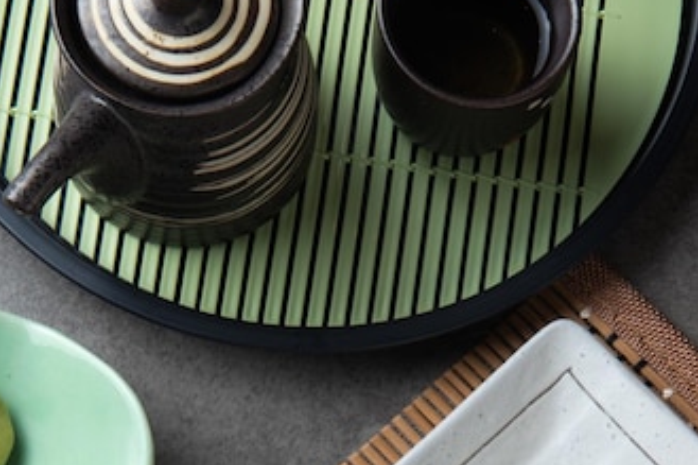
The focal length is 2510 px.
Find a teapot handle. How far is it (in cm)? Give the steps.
Location: (79, 156)
Endpoints: (5, 200), (126, 126)
Apparent size = sqrt((126 - 5)^2 + (200 - 126)^2) = 142 px
Actual size ≈ 4.2 cm
Depth = focal length * actual size / apparent size = 2510 * 4.2 / 142 = 74.2 cm
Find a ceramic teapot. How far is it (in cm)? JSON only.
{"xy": [179, 69], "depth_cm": 73.6}
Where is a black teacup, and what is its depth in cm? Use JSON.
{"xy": [472, 35], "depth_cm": 83.7}
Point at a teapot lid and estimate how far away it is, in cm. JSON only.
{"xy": [177, 5], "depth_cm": 72.8}
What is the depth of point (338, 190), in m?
0.860
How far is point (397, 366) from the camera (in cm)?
87.5
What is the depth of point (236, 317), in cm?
85.2
